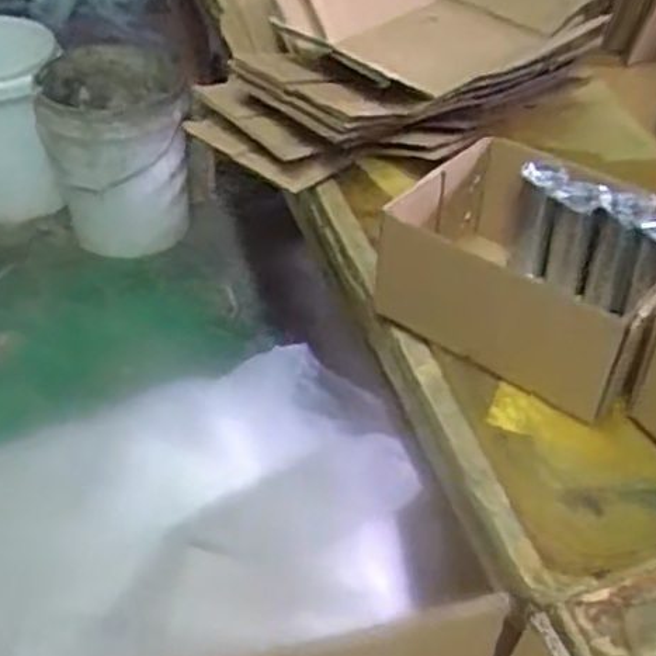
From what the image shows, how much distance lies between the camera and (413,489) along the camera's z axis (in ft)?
4.258

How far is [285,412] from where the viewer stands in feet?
5.077

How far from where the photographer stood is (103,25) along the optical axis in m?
2.274

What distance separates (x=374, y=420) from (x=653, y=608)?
1029 millimetres

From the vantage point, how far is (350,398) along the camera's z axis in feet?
5.092

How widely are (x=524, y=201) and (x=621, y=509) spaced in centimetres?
26.7

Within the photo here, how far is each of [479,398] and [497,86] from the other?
336mm

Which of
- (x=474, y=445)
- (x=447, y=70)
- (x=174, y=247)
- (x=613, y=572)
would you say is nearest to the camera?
(x=613, y=572)

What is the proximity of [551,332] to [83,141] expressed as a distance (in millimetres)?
1563

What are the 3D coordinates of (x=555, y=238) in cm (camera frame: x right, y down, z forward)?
(17.6, -6.9, 67.2)

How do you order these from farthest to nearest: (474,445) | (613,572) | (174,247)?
(174,247) > (474,445) > (613,572)

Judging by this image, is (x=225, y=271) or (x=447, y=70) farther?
(x=225, y=271)

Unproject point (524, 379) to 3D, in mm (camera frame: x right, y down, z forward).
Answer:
(141, 37, 619)

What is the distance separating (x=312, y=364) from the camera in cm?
157.1

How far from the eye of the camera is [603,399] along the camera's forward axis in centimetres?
58.6

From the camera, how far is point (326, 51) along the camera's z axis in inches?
34.38

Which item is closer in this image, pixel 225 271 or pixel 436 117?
pixel 436 117

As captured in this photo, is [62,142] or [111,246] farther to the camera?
[111,246]

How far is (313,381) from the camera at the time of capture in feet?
5.164

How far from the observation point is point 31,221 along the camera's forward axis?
229.1cm

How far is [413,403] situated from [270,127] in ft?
1.151

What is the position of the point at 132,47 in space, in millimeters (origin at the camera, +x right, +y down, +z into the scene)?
(-460, -662, 2108)

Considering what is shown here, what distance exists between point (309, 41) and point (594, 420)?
0.502 meters
